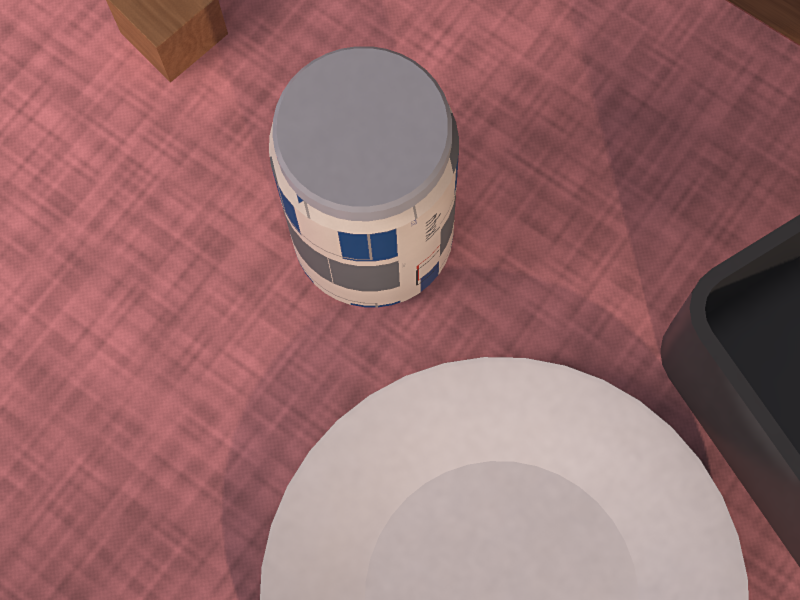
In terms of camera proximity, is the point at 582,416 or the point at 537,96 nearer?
the point at 582,416

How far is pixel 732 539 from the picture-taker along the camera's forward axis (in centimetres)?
66.3

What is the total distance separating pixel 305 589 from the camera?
2.184 feet

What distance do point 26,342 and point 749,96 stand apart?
409 mm

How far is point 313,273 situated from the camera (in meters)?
0.696

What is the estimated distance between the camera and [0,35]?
0.767 m

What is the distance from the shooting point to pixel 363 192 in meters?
0.586

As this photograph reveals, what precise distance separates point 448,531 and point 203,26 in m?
0.297

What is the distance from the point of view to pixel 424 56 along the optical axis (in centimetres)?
76.0

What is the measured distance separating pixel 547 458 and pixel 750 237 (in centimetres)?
16.3

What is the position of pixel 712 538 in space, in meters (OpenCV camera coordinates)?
(0.151, 0.116, 0.666)

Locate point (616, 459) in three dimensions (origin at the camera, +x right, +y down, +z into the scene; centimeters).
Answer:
(10.8, 7.9, 68.4)

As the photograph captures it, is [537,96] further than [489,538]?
Yes

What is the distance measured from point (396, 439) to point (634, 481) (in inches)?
4.72

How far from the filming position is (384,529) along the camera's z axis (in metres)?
0.683

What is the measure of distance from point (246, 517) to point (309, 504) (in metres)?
0.037

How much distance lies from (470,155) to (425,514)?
0.196m

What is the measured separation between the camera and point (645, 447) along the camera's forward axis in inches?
26.79

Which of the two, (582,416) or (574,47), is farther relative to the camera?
(574,47)

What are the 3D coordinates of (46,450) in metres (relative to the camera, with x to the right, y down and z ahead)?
(-0.180, 0.077, 0.701)

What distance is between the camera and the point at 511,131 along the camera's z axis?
0.747m
